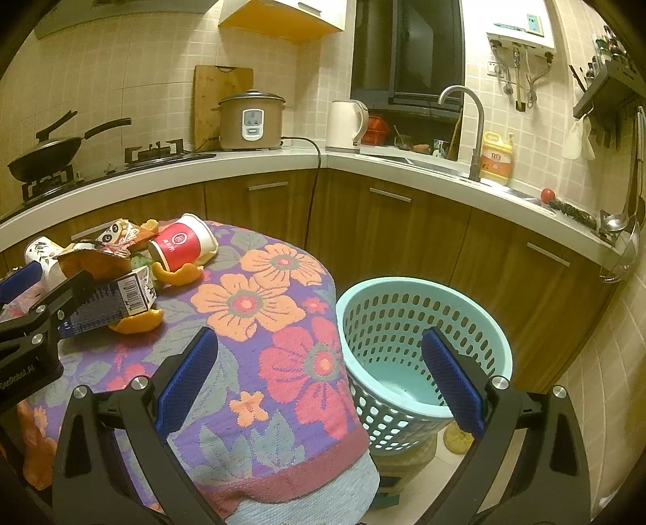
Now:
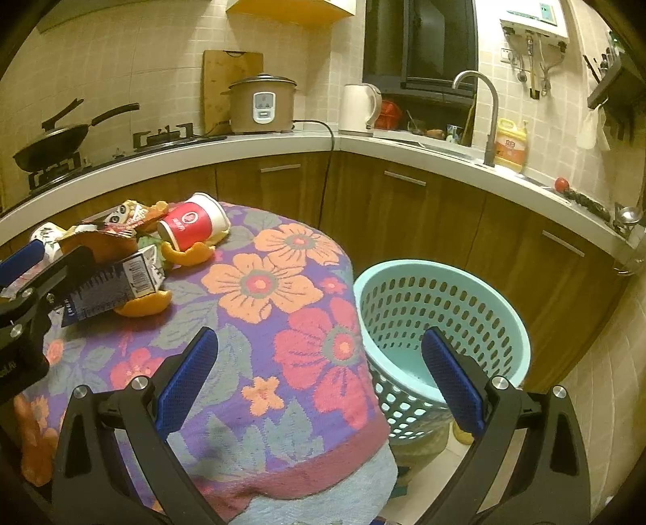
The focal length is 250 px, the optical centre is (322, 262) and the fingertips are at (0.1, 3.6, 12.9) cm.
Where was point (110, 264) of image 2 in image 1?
[105, 283]
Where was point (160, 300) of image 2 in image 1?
[153, 318]
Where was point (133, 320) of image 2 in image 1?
[127, 336]
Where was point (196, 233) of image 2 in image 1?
[185, 253]
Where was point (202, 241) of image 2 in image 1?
[191, 261]
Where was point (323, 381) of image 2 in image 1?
[304, 395]
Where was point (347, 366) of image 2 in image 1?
[328, 381]
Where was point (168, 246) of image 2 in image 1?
[159, 267]
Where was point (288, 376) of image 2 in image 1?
[272, 390]
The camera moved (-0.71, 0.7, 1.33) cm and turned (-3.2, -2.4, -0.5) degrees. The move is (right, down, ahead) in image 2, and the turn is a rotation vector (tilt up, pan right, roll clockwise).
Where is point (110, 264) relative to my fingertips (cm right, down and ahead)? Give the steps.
Same point in image 1: (105, 283)
Lens distortion: too large to triangulate
Depth by eye: about 15.6 cm
Right of the camera: about -18.3 cm
Down from the camera: about 0.2 cm
Offset = (right, down, depth) - fingertips = (-18.3, 0.2, 15.6) - (0.1, 3.6, 12.9) = (-18.4, -3.4, 2.7) cm
Between the fingers? no
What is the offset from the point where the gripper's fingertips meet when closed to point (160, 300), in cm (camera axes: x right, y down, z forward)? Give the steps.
Same point in image 1: (153, 318)
Lens distortion: too large to triangulate
Depth by eye: about 18.2 cm
Right of the camera: about -14.1 cm
Down from the camera: about 3.3 cm
Offset = (right, down, depth) - fingertips = (-14.1, 3.3, 18.2) - (0.1, 3.6, 12.9) = (-14.2, -0.3, 5.3) cm
Between the fingers? no
